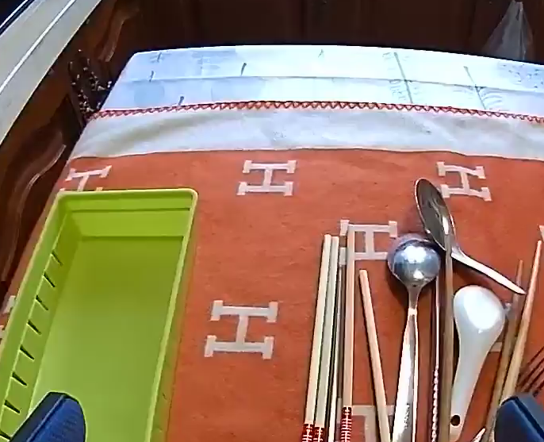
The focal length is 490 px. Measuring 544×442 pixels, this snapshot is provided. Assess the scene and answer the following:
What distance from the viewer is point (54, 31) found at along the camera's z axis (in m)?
0.49

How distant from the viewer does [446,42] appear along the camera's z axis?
967mm

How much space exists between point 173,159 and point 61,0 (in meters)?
0.30

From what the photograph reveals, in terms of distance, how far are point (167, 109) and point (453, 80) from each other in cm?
32.4

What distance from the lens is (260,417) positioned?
0.28m

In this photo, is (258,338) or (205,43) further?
(205,43)

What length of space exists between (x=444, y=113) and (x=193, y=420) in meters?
0.38

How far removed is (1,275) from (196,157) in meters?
0.23

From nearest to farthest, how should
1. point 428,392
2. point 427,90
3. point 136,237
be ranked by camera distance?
1. point 428,392
2. point 136,237
3. point 427,90

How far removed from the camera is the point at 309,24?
95.8 cm

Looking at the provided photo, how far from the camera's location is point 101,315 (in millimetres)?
338

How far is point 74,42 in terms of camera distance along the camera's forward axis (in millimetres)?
574

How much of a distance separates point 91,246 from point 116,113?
0.19m

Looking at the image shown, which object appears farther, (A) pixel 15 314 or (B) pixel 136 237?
(B) pixel 136 237

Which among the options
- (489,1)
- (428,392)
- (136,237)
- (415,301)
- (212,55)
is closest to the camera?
(428,392)

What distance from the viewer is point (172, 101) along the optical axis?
0.52 m

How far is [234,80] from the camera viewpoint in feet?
1.77

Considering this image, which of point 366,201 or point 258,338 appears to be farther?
point 366,201

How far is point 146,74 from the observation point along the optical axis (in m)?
0.57

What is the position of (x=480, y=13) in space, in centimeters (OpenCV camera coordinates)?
(43.6, -45.1, 90.7)

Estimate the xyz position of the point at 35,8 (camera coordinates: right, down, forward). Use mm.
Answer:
(-303, -279, 534)

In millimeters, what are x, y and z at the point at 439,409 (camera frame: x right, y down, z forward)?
(104, 115, 273)

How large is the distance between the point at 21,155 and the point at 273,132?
0.27 m
